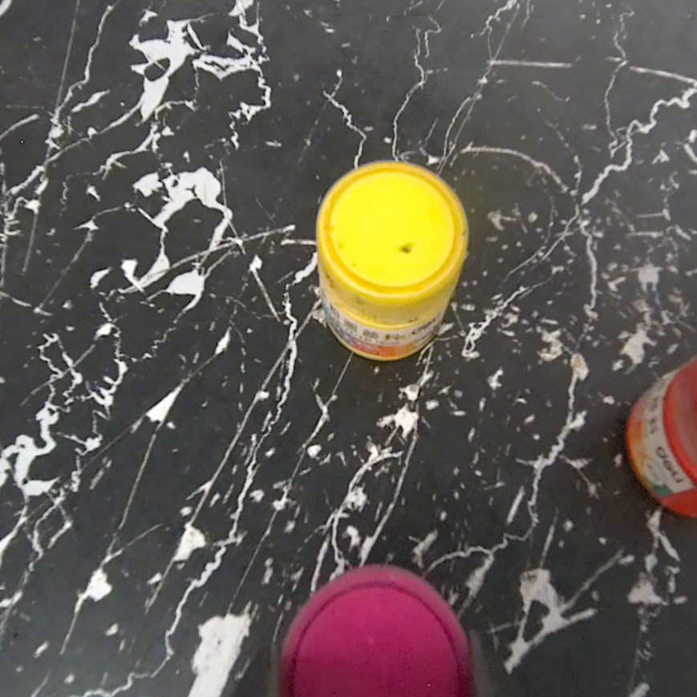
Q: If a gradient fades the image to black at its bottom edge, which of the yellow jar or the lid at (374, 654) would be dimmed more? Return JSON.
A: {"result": "the lid"}
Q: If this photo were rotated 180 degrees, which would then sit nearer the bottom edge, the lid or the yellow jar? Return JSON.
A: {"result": "the yellow jar"}
